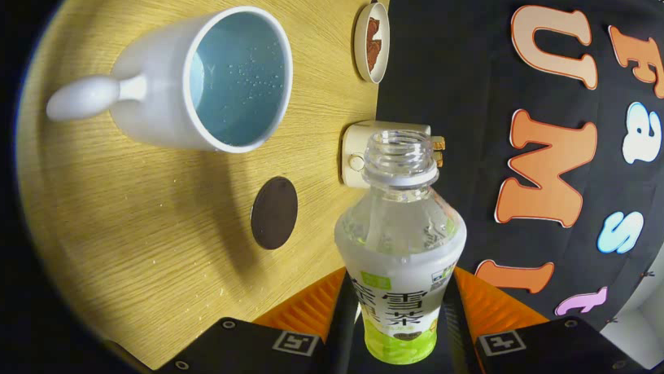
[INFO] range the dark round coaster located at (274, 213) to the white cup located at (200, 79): 0.211 m
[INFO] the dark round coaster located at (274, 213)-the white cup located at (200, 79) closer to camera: the white cup
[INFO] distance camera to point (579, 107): 0.500 m
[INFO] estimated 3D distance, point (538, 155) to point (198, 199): 0.787 m
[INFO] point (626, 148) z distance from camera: 0.452 m
